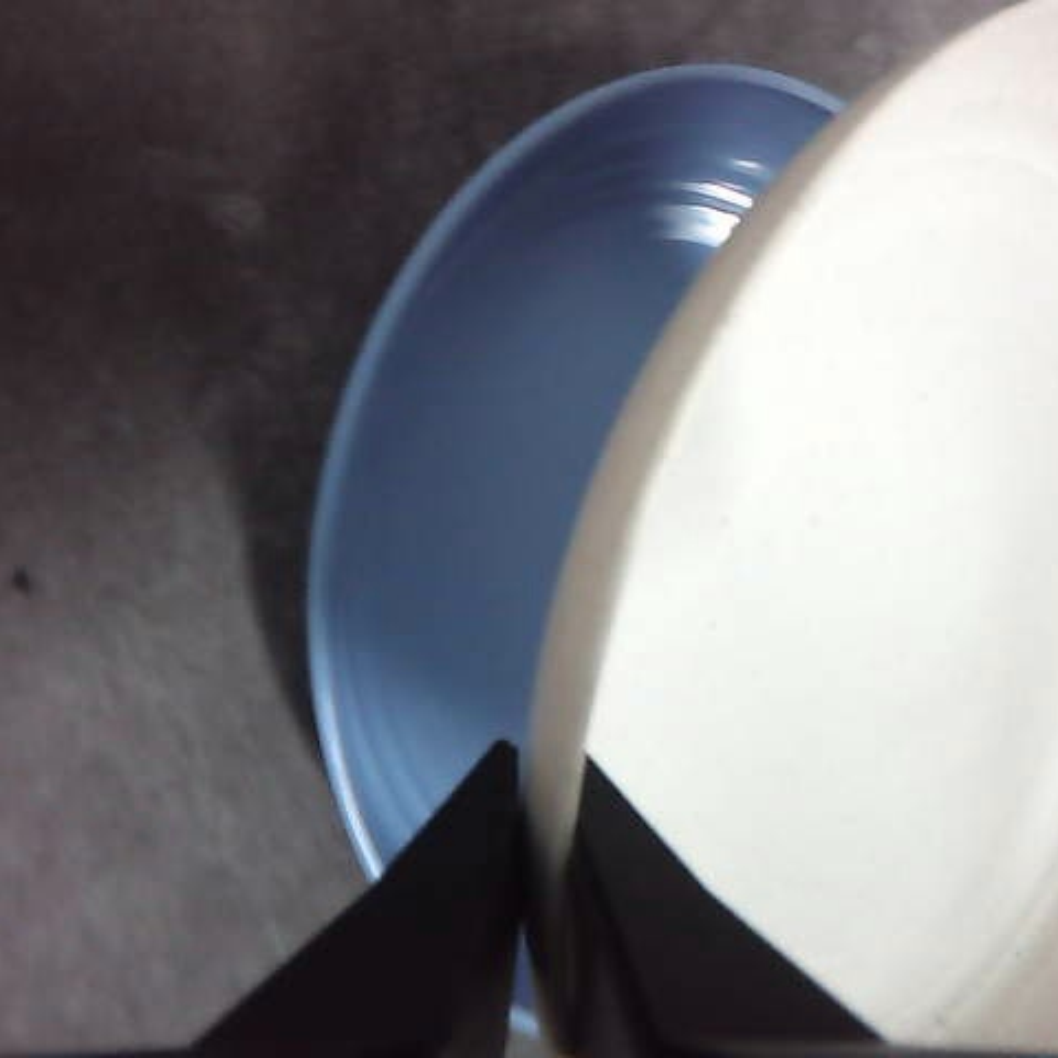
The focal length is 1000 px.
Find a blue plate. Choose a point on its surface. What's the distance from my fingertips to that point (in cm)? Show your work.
Where the fingertips would meet: at (547, 770), depth ≈ 12.3 cm
Blue plate: at (479, 463), depth ≈ 19.8 cm
Forward = object depth - fingertip depth = 19.8 - 12.3 = 7.5 cm
Right of the fingertips ≈ -1.3 cm
Down from the fingertips ≈ -4.3 cm
Distance = √(forward² + right² + down²) = √(7.5² + (-1.3)² + (-4.3)²) = 8.7 cm
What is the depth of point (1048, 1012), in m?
0.20
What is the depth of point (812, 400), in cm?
13.8
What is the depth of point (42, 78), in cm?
15.6
